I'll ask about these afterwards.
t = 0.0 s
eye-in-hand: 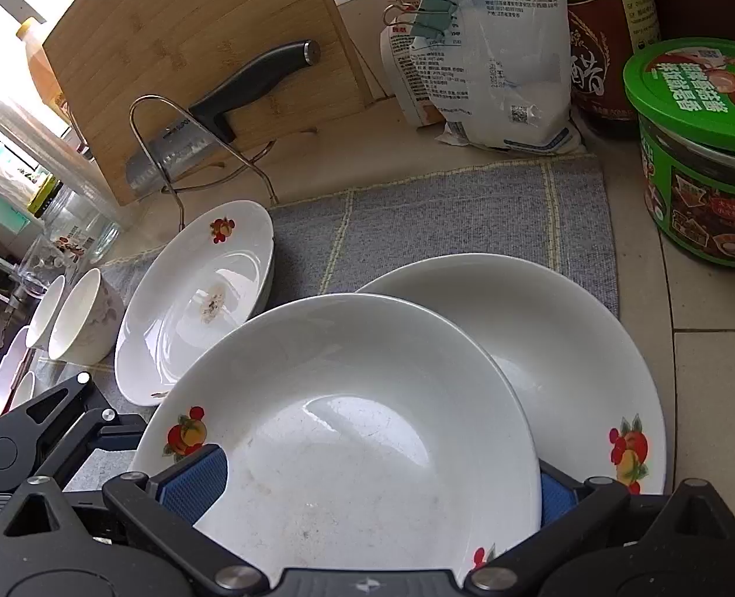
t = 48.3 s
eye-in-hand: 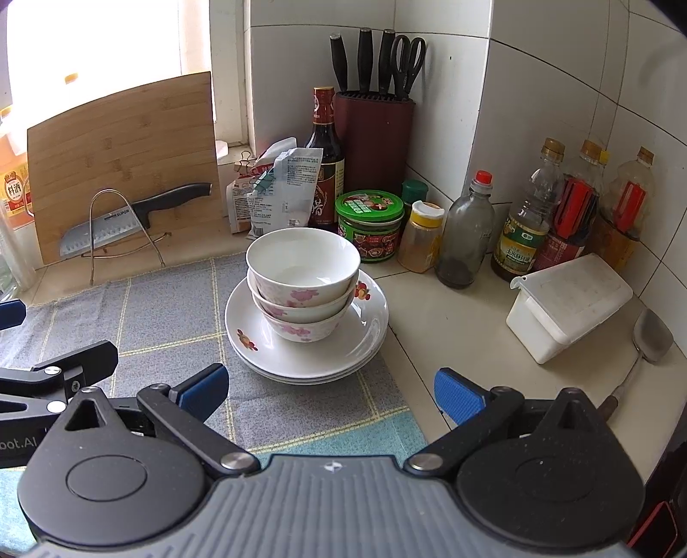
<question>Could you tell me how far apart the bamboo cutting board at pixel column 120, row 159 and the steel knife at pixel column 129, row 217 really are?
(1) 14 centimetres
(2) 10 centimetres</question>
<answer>(2) 10 centimetres</answer>
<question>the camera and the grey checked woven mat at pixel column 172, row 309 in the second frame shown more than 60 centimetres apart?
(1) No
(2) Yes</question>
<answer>(1) No</answer>
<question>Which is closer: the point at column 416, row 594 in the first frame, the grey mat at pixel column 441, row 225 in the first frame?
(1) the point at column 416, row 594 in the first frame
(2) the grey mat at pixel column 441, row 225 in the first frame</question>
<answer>(1) the point at column 416, row 594 in the first frame</answer>
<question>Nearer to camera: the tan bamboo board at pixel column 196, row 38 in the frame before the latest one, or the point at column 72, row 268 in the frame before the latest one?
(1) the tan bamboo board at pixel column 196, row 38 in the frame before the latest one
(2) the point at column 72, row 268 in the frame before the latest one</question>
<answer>(1) the tan bamboo board at pixel column 196, row 38 in the frame before the latest one</answer>
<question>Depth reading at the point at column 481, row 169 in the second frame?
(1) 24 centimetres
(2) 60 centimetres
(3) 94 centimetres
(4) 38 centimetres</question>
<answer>(4) 38 centimetres</answer>
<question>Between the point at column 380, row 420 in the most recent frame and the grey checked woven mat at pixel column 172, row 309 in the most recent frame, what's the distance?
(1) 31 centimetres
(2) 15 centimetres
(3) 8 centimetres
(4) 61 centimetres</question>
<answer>(1) 31 centimetres</answer>
